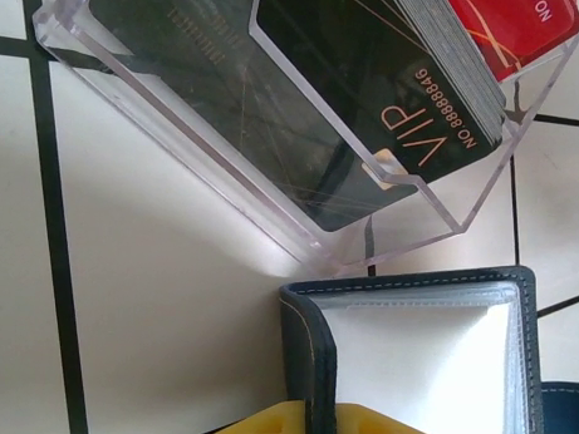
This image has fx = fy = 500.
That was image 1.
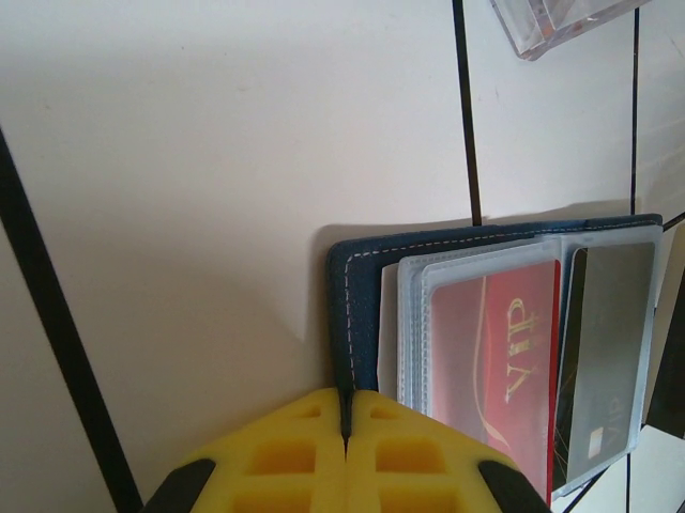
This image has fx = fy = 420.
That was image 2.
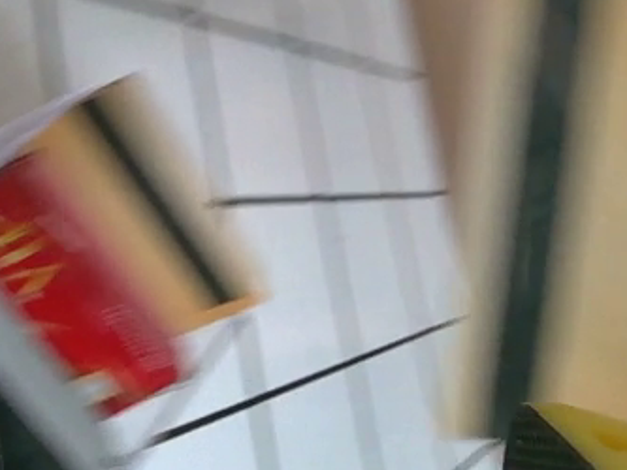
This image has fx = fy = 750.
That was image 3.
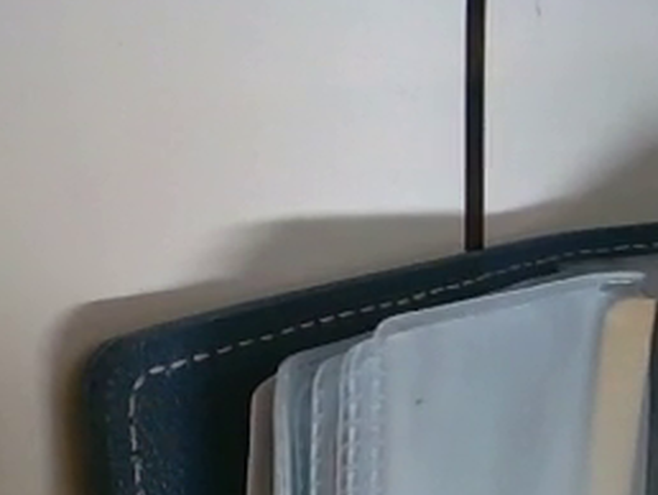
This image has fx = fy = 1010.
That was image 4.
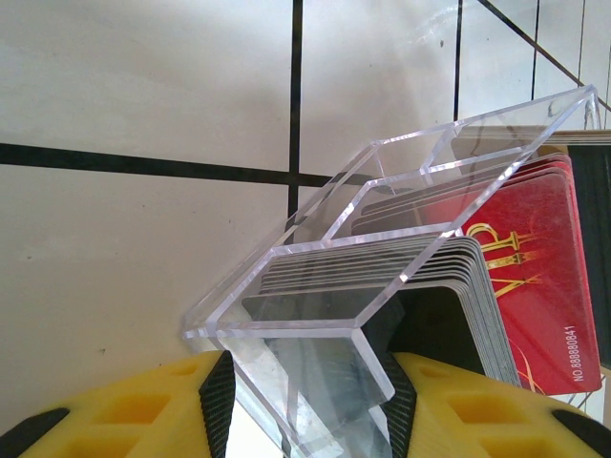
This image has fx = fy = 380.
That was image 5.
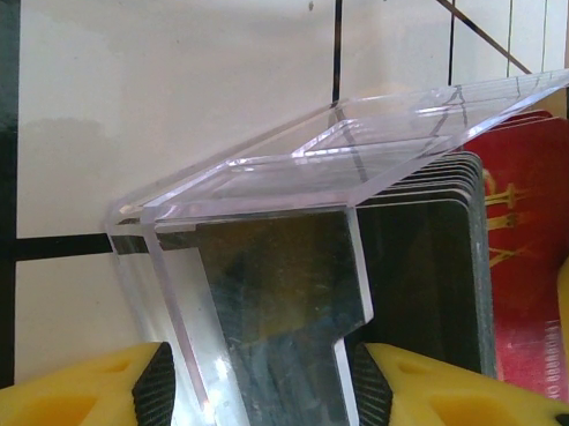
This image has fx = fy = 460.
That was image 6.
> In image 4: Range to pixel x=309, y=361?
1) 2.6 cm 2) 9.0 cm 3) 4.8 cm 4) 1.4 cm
2
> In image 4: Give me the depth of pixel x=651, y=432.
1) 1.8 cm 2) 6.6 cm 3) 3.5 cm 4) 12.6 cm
4
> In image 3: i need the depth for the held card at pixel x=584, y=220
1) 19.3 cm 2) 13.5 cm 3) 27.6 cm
2
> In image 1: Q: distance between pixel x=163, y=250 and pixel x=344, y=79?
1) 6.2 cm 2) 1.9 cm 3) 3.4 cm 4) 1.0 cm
1
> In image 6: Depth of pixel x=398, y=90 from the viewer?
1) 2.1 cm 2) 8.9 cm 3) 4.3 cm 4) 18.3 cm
4
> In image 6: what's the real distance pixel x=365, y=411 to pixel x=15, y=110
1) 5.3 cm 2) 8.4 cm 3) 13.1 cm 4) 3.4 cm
2
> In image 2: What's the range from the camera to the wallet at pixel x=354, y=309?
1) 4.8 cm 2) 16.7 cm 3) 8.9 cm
3
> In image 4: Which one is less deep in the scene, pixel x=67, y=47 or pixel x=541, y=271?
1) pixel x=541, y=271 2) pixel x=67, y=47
2
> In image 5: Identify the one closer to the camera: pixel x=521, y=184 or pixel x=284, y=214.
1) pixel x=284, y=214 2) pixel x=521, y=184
2
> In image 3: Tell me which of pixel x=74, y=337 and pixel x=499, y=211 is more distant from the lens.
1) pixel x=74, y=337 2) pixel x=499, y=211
1
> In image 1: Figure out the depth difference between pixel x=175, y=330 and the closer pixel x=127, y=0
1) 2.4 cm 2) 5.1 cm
1
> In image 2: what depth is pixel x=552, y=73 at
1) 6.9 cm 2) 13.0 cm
2
